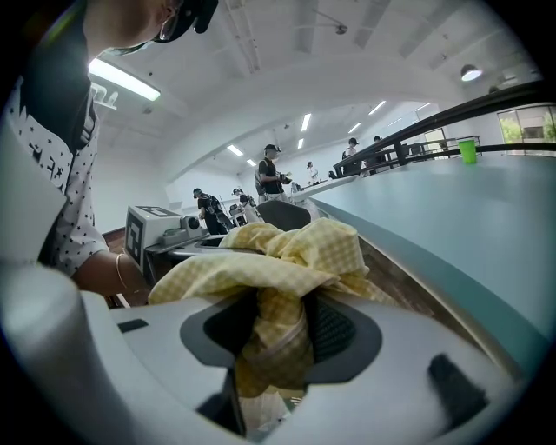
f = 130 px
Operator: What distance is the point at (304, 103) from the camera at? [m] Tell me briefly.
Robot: 1.98 metres, roughly.
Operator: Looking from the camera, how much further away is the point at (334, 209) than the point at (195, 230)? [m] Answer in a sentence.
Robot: That's about 0.16 metres.
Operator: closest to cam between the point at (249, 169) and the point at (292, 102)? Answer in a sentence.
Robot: The point at (292, 102) is closer to the camera.
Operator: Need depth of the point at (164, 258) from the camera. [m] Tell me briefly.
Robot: 0.11 metres.
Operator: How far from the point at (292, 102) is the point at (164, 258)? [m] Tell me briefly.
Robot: ~3.00 metres
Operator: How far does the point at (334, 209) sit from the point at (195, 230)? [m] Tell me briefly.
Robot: roughly 0.31 metres
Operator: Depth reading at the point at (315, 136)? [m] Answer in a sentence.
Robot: That's 4.88 metres.
